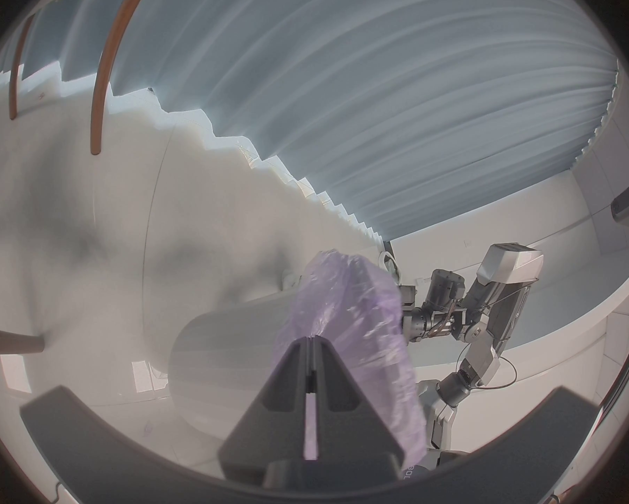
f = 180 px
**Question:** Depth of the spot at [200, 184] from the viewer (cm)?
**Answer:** Roughly 46.1 cm

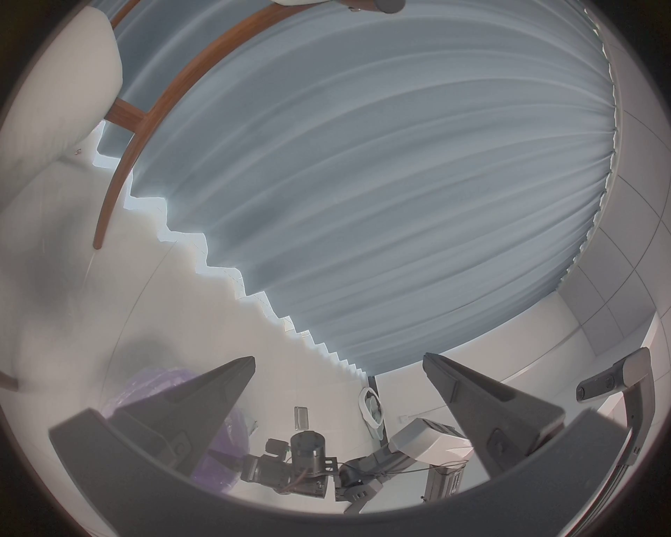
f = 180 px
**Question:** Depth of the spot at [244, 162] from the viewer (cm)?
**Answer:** Roughly 37.8 cm

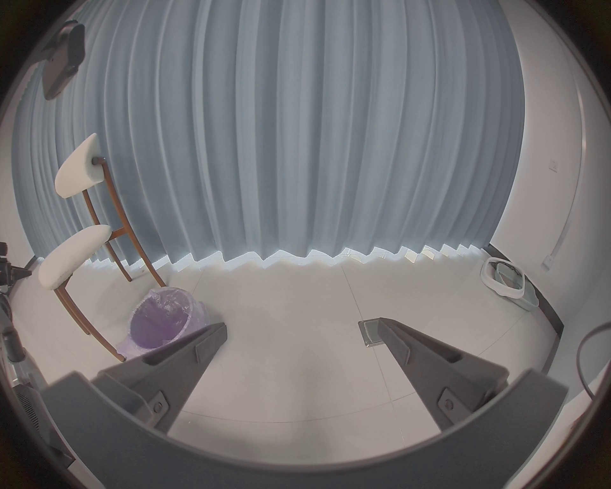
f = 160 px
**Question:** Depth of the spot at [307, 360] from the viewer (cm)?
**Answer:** Roughly 50.7 cm

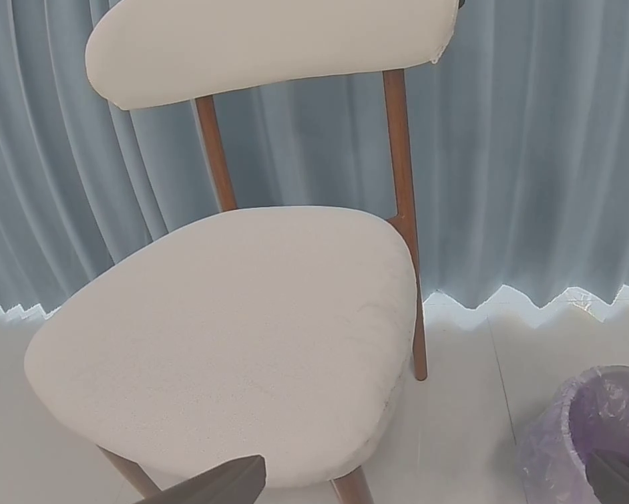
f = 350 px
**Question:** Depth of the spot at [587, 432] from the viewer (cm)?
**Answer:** Roughly 33.1 cm

